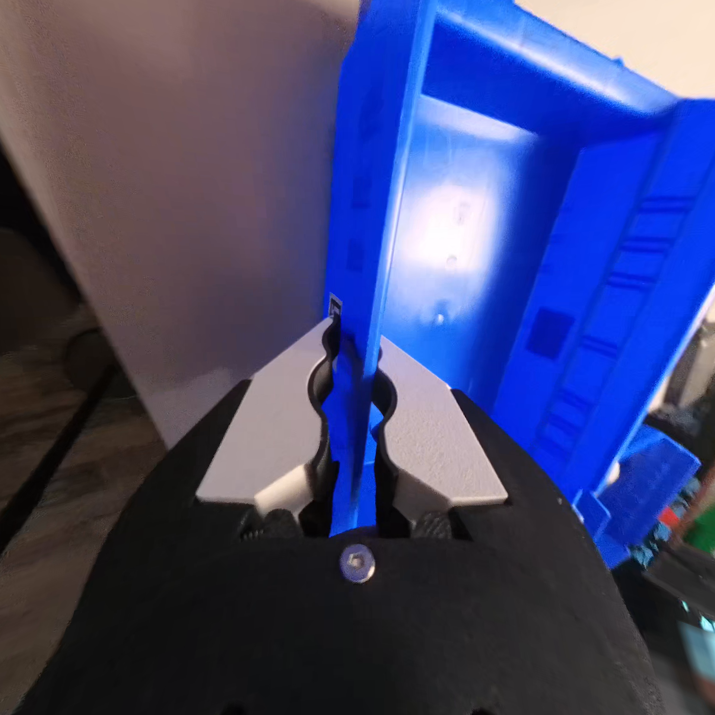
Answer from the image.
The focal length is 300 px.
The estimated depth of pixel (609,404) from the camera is 8.3 inches.
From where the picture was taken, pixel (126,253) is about 5.7 inches away.
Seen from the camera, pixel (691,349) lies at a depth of 16.0 inches.
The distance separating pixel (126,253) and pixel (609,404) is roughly 12.1 inches.
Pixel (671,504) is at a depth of 95.6 inches.
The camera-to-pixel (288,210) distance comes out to 6.5 inches.
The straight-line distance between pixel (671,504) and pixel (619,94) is 140.7 inches.
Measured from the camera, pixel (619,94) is 5.9 inches away.
